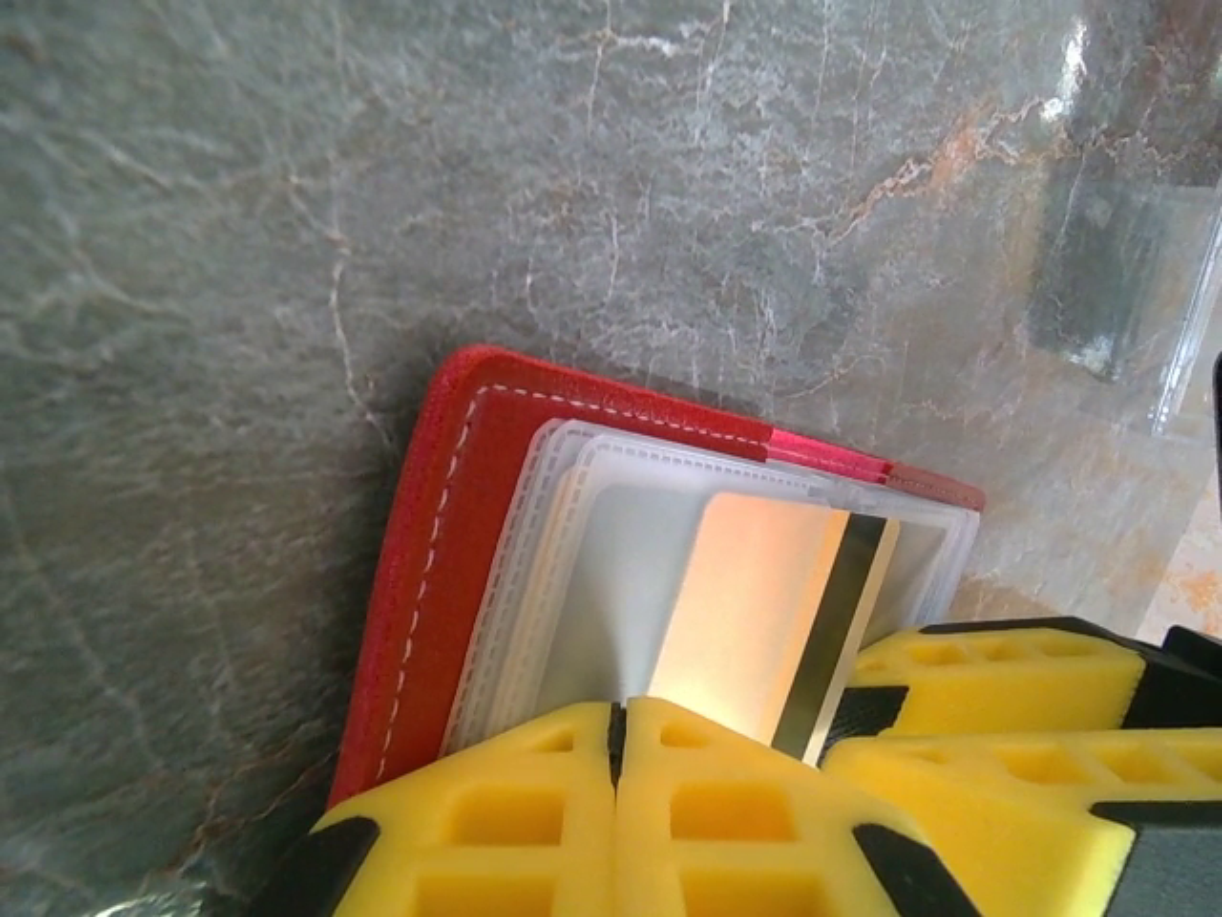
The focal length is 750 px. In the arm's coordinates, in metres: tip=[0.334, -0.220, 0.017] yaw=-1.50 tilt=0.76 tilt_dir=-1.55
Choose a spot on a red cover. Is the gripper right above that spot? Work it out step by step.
Red cover: at (493, 396)
Going straight down, the gripper lands at: (561, 696)
Error right in the picture ~ -0.009 m
Error up in the picture ~ 0.048 m
Picture right, in the arm's axes = (cos(yaw), sin(yaw)) = (cos(-1.50), sin(-1.50)) = (0.071, -0.997)
Picture up, in the arm's axes = (-sin(yaw), cos(yaw)) = (0.997, 0.071)
Move = error right * picture right + error up * picture up = -0.009 * (0.071, -0.997) + 0.048 * (0.997, 0.071) = (0.047, 0.012) m
Target = tip + move = (0.334, -0.220) + (0.047, 0.012) = (0.381, -0.208) m
Length of the move = sqrt(0.047**2 + 0.012**2) = 0.049 m
Lined up (within 0.02 m)? 0.049 >= 0.02, so no
